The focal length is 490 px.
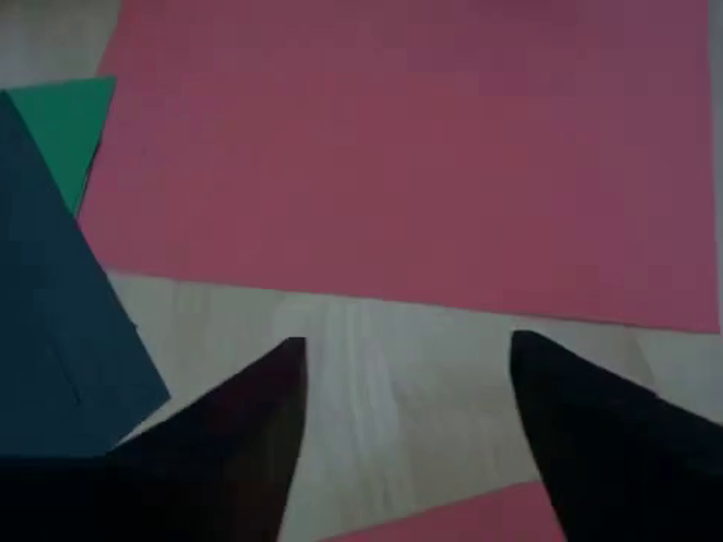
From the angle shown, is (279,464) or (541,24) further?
(541,24)

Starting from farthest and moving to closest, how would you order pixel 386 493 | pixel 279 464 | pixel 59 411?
pixel 59 411 > pixel 386 493 > pixel 279 464

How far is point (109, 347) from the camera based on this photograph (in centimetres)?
21.8

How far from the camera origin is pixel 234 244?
0.721ft

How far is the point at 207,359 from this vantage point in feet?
0.67

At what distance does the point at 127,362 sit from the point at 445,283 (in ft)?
0.47

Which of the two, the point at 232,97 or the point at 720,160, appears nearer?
the point at 720,160

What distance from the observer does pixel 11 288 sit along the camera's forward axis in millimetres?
243

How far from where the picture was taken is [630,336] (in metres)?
0.17

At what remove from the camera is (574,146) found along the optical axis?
0.20 meters

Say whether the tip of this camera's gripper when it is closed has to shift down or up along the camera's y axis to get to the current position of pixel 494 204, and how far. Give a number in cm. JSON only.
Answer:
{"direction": "up", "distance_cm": 4.6}

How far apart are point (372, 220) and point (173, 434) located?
0.15 m

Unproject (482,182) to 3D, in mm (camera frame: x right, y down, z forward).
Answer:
(50, -36, 200)

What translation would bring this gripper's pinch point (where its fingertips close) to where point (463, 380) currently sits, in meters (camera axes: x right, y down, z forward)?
(0.027, 0.021, 0.069)

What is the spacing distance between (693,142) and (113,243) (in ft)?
0.84

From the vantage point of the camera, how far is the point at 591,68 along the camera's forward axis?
0.20 metres

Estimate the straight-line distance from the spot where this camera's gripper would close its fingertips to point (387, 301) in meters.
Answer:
0.09

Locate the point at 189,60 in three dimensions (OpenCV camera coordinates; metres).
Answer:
(-0.094, -0.114, 0.264)

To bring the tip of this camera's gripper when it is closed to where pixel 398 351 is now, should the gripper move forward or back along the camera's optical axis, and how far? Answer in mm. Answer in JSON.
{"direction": "forward", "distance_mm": 78}

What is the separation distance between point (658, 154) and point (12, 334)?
297 mm

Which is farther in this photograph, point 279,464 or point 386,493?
point 386,493

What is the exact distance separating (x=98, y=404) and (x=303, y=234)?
11.6 cm

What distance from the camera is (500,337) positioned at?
0.588 ft

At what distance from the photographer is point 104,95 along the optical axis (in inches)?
10.68

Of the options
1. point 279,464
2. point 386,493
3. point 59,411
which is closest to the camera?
point 279,464

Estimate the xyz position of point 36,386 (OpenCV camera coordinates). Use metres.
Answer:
(-0.149, 0.053, 0.221)

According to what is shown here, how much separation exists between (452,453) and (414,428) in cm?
1.6
